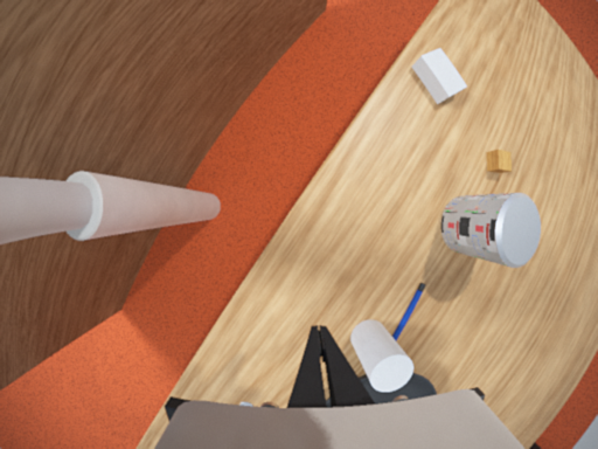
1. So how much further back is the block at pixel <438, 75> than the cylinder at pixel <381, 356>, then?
3.7 cm.
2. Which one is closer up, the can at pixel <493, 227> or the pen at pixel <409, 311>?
The can.
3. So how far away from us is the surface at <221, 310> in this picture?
90.9 cm.
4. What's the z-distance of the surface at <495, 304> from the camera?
31.8 cm.
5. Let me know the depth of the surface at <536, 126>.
30.5 cm.
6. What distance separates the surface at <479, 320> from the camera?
31.8 cm.
